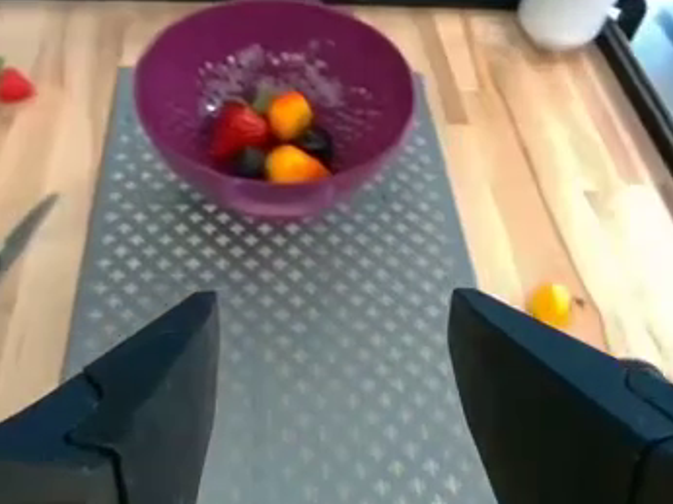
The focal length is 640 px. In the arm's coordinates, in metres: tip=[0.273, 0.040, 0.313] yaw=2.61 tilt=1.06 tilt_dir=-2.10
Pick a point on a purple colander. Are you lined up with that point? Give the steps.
Purple colander: at (277, 41)
Where the gripper would land, going straight down: below the image
Error right in the image ≈ -0.020 m
Error up in the image ≈ 0.276 m
Image right, in the arm's axes = (cos(yaw), sin(yaw)) = (cos(2.61), sin(2.61)) = (-0.862, 0.507)
Image up, in the arm's axes = (-sin(yaw), cos(yaw)) = (-0.507, -0.862)
Move = error right × image right + error up × image up = -0.020 × (-0.862, 0.507) + 0.276 × (-0.507, -0.862) = (-0.123, -0.248) m
Goal = tip + move = (0.273, 0.040) + (-0.123, -0.248) = (0.150, -0.208) m
Distance to move = √((-0.123)² + (-0.248)²) = 0.277 m
Lined up (within 0.02 m)? 0.277 ≥ 0.02, so no
